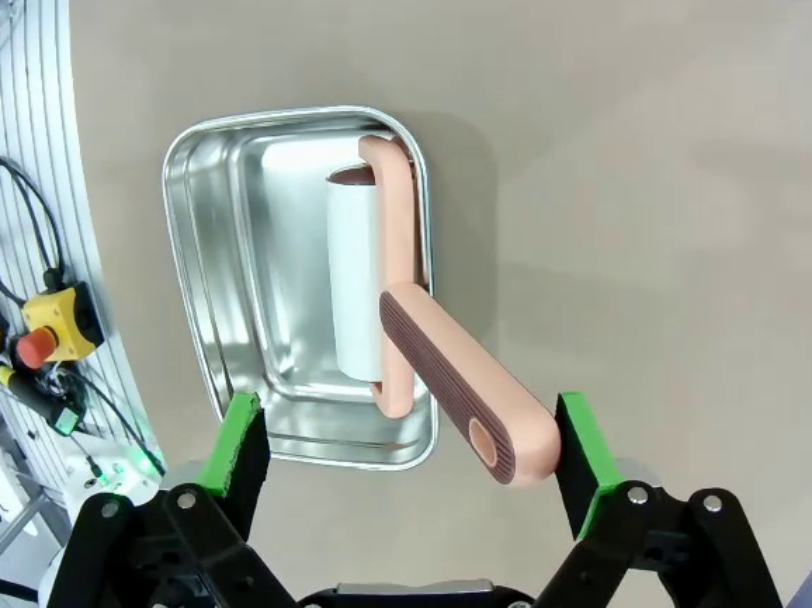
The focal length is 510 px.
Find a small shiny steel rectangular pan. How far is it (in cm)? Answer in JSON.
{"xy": [243, 176], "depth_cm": 27.0}
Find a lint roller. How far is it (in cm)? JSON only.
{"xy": [506, 424], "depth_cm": 12.1}
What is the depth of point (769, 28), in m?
0.197
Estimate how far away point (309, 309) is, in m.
0.298
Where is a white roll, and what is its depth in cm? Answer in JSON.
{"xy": [353, 236], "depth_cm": 22.5}
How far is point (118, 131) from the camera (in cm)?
27.6
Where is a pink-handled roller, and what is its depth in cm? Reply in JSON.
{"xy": [394, 393], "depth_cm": 23.9}
